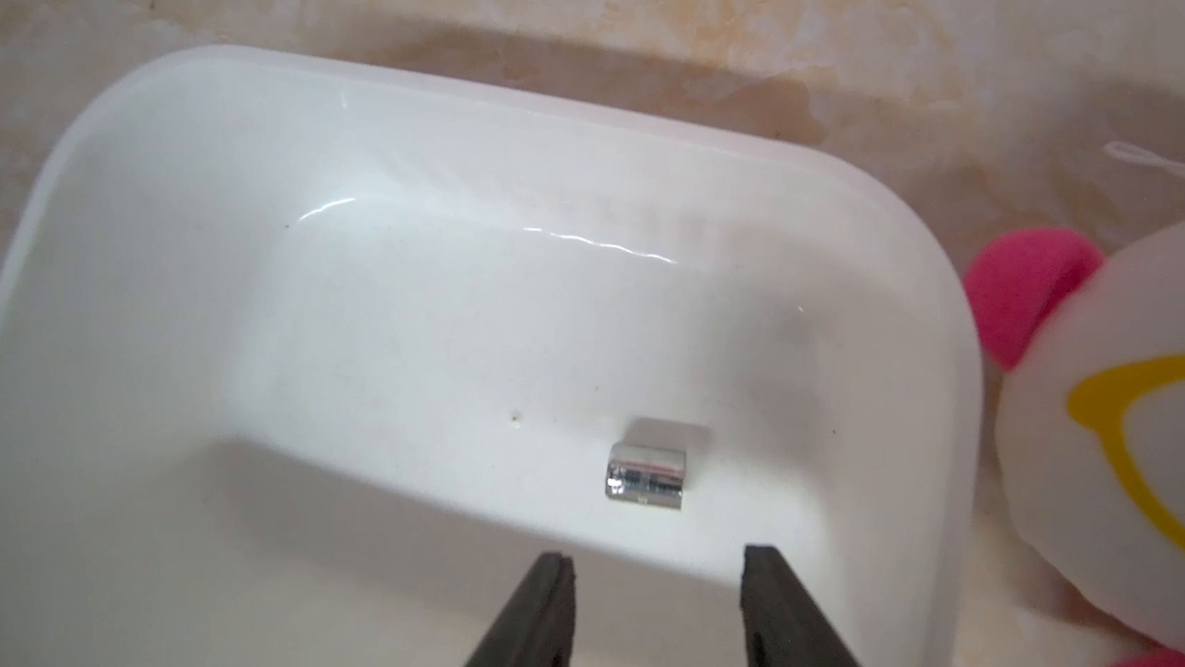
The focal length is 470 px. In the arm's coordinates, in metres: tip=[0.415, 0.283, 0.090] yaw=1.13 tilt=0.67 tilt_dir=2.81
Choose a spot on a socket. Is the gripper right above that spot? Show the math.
Socket: pixel (647, 476)
Where the gripper would land: (668, 521)
Gap right in the picture ≈ -0.006 m
Gap up in the picture ≈ 0.015 m
Picture right, in the arm's axes = (cos(yaw), sin(yaw)) = (cos(1.13), sin(1.13)) = (0.427, 0.904)
Picture up, in the arm's axes = (-sin(yaw), cos(yaw)) = (-0.904, 0.427)
Move = gap right × picture right + gap up × picture up = -0.006 × (0.427, 0.904) + 0.015 × (-0.904, 0.427) = (-0.016, 0.001) m
Target = tip + move = (0.415, 0.283) + (-0.016, 0.001) = (0.399, 0.284) m
Distance to move = √((-0.016)² + 0.001²) = 0.016 m
Lined up (within 0.02 m)? 0.016 < 0.02, so yes
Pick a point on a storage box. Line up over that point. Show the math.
Storage box: pixel (193, 196)
Where the gripper would land: (668, 521)
Gap right in the picture ≈ -0.159 m
Gap up in the picture ≈ 0.101 m
Picture right, in the arm's axes = (cos(yaw), sin(yaw)) = (cos(1.13), sin(1.13)) = (0.427, 0.904)
Picture up, in the arm's axes = (-sin(yaw), cos(yaw)) = (-0.904, 0.427)
Move = gap right × picture right + gap up × picture up = -0.159 × (0.427, 0.904) + 0.101 × (-0.904, 0.427) = (-0.159, -0.101) m
Target = tip + move = (0.415, 0.283) + (-0.159, -0.101) = (0.256, 0.182) m
Distance to move = √((-0.159)² + (-0.101)²) = 0.188 m
Lined up already (within 0.02 m)? 0.188 ≥ 0.02, so no
